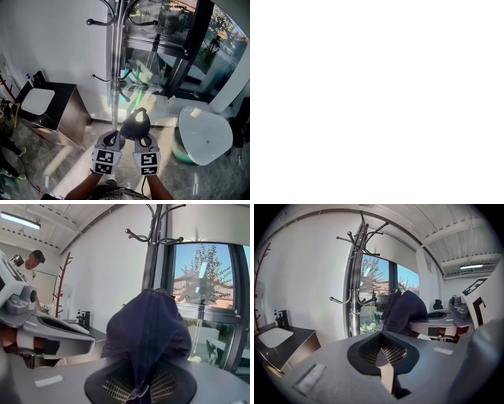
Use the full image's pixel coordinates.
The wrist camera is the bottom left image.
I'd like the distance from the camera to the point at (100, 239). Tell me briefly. Roughly 119.1 centimeters from the viewpoint.
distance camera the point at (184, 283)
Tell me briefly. 69.2 centimeters or so.
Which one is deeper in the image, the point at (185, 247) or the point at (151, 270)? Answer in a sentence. The point at (185, 247) is farther.
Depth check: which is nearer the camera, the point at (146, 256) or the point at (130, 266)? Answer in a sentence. The point at (146, 256) is closer.
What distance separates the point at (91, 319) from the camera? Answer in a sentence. It's 98.2 centimeters away.
